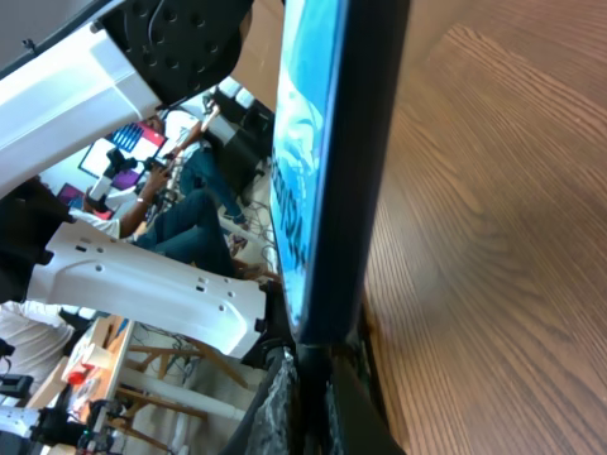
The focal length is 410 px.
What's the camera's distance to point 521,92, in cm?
around 52.9 cm
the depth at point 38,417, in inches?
around 52.4 in
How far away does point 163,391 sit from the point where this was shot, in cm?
around 190.2 cm
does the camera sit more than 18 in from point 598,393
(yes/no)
no
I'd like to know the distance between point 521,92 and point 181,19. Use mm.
around 476 mm
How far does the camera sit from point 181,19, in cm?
around 22.1 cm
